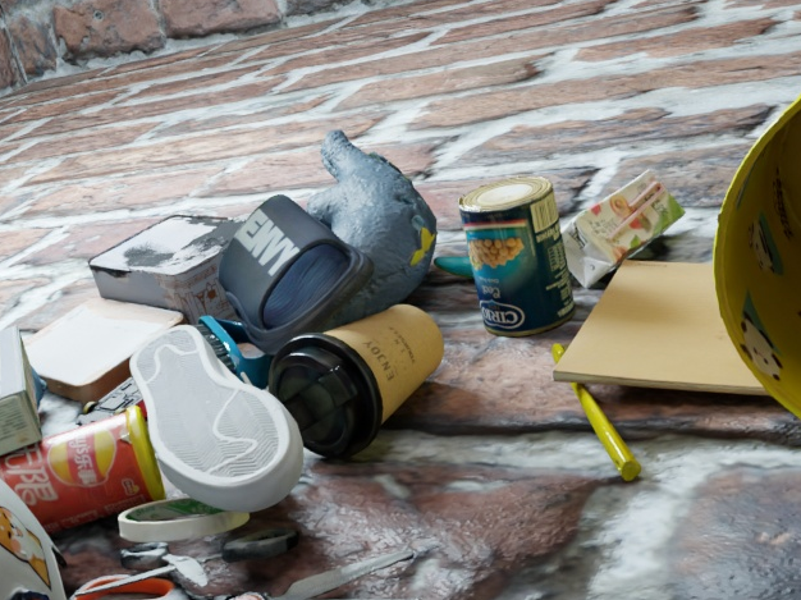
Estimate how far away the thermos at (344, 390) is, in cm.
85.7
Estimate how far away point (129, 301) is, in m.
1.126
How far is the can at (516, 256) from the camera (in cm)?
94.4
